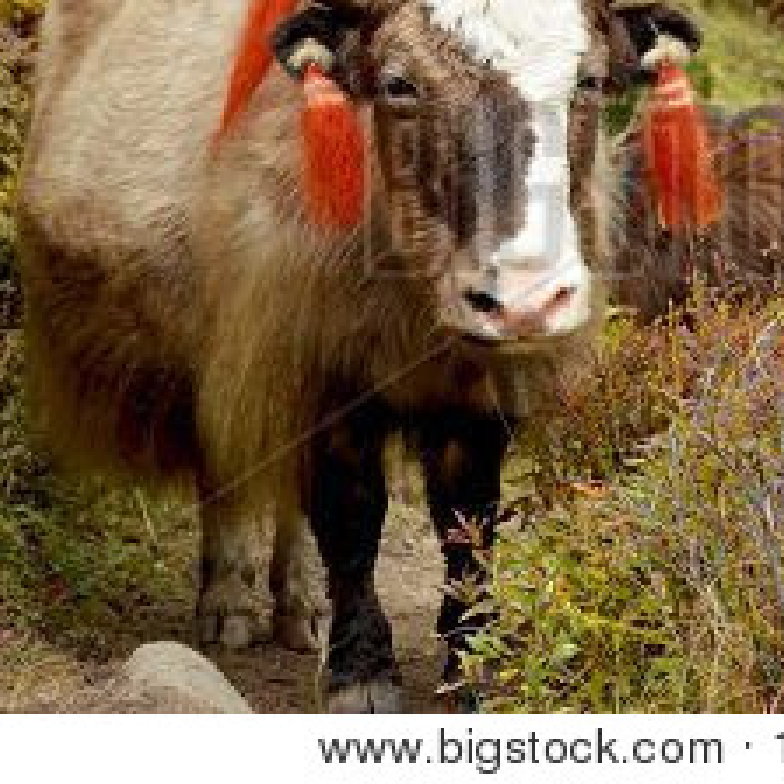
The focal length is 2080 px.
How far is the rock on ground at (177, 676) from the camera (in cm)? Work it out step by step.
Edge pixels: (118, 690), (241, 693)
Real span ≈ 25.2 cm
Span in the image = sqrt((241 - 118)^2 + (693 - 690)^2) = 123 px
Distance = focal length * real span / span in the image = 2080 * 25.2 / 123 = 426.1 cm
